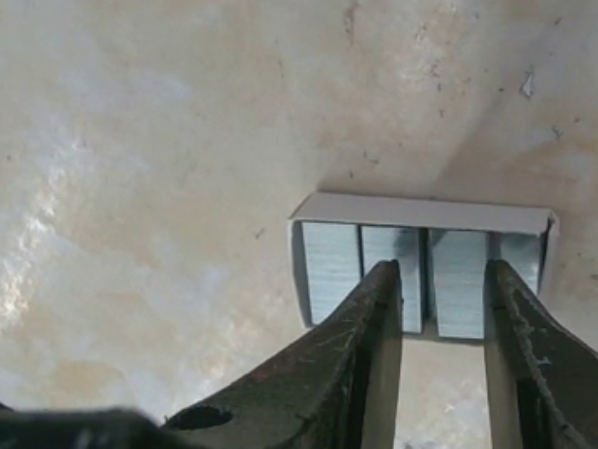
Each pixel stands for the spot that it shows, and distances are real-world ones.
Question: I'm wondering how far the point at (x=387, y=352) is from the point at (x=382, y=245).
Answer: ~28 mm.

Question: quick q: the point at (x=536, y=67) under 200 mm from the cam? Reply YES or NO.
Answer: YES.

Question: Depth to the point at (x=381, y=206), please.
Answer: ~160 mm.

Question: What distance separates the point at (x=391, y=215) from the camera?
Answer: ~156 mm.

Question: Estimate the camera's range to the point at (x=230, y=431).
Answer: ~70 mm.

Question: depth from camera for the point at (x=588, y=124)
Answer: ~139 mm.

